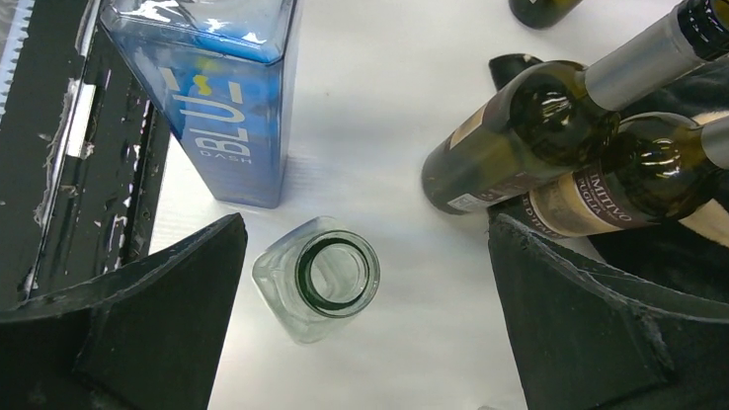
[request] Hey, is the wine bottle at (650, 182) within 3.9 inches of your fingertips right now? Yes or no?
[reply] No
